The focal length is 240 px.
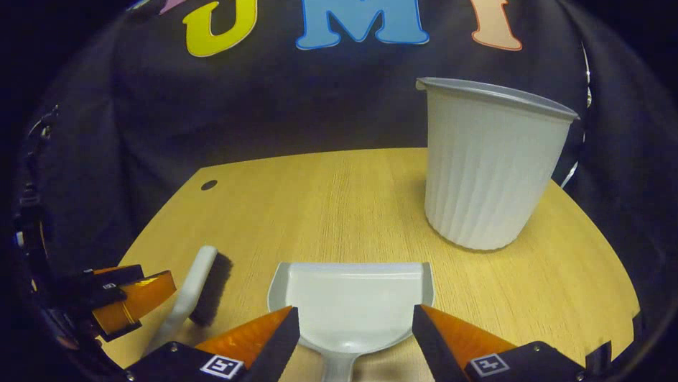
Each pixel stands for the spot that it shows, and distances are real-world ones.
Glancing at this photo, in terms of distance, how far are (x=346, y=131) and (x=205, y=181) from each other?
1.490 ft

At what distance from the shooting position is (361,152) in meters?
0.633

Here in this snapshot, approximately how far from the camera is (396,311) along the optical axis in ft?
0.728

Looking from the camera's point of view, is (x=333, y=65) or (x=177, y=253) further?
(x=333, y=65)

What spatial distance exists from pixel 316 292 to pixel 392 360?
0.430 feet

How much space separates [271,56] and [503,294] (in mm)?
754

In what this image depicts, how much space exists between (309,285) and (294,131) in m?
0.513

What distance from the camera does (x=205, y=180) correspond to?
62.6 centimetres

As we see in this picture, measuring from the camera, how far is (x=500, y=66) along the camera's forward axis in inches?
18.24

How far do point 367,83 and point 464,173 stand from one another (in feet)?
1.459

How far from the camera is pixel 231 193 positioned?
522mm

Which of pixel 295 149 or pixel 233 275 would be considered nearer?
pixel 233 275

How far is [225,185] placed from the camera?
57.0 cm

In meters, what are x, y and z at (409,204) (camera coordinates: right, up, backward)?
(0.127, -0.027, -0.404)

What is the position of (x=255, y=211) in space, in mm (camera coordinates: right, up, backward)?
(-170, -45, -443)

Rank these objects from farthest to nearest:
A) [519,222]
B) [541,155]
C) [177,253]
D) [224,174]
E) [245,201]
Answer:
[224,174], [245,201], [177,253], [519,222], [541,155]

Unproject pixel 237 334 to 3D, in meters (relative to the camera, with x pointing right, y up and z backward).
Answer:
(-0.057, -0.084, -0.092)

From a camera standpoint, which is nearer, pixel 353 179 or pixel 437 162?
pixel 437 162

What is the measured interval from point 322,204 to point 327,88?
36.8 cm

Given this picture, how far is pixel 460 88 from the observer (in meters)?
0.182

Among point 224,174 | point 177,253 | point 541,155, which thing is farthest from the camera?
point 224,174

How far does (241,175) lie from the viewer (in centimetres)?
60.4

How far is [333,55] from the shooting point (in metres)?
0.510
